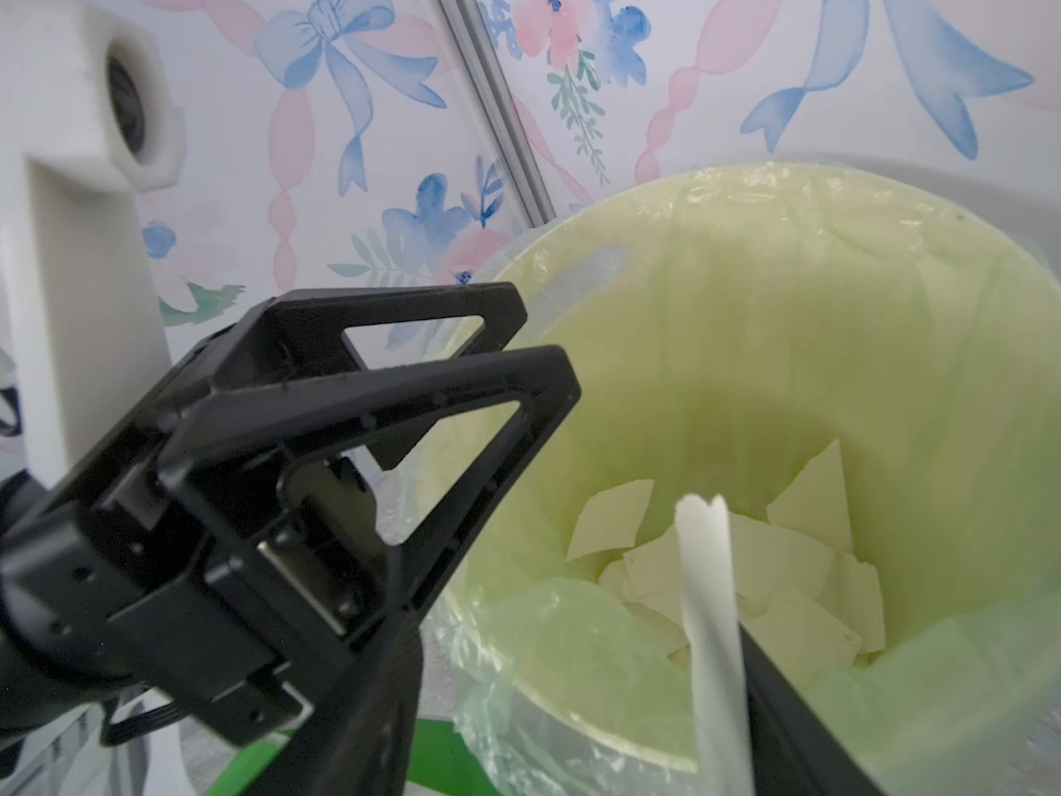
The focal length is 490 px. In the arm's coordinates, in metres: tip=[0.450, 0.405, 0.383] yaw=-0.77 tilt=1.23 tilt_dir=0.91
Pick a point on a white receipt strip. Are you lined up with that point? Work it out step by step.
White receipt strip: at (711, 603)
Going straight down, the gripper lands at: (642, 709)
Error right in the picture ≈ 0.027 m
Error up in the picture ≈ 0.002 m
Picture right, in the arm's axes = (cos(yaw), sin(yaw)) = (cos(-0.77), sin(-0.77)) = (0.718, -0.696)
Picture up, in the arm's axes = (-sin(yaw), cos(yaw)) = (0.696, 0.718)
Move = error right * picture right + error up * picture up = 0.027 * (0.718, -0.696) + 0.002 * (0.696, 0.718) = (0.021, -0.017) m
Target = tip + move = (0.450, 0.405) + (0.021, -0.017) = (0.471, 0.388) m
Length of the move = sqrt(0.021^2 + (-0.017)^2) = 0.027 m
Lined up (within 0.02 m)? 0.027 >= 0.02, so no
